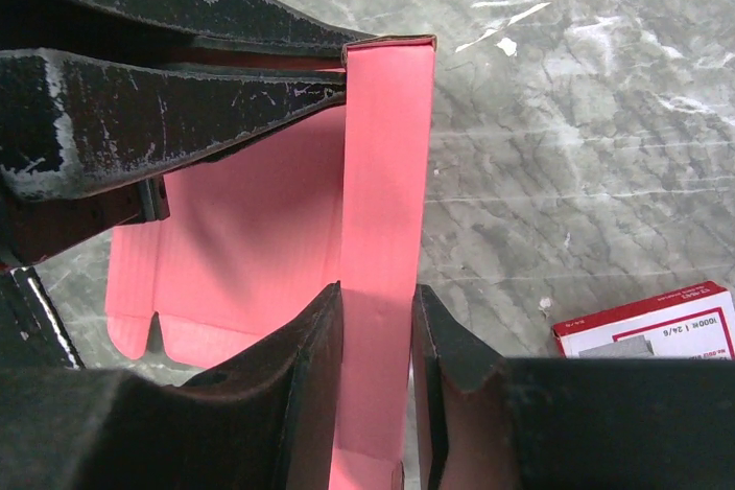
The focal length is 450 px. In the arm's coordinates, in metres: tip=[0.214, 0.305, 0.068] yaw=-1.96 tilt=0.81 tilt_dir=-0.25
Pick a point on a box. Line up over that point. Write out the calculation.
Box: pixel (677, 325)
Where the gripper would land: (380, 293)
Gap right in the picture ~ 0.111 m
Gap up in the picture ~ -0.018 m
Picture right, in the arm's axes = (cos(yaw), sin(yaw)) = (cos(-1.96), sin(-1.96)) = (-0.379, -0.925)
Picture up, in the arm's axes = (-sin(yaw), cos(yaw)) = (0.925, -0.379)
Move = gap right * picture right + gap up * picture up = 0.111 * (-0.379, -0.925) + (-0.018) * (0.925, -0.379) = (-0.059, -0.096) m
Target = tip + move = (0.214, 0.305) + (-0.059, -0.096) = (0.155, 0.209) m
Length of the move = sqrt((-0.059)**2 + (-0.096)**2) = 0.113 m
Lined up before moving (within 0.02 m)? 0.113 >= 0.02, so no
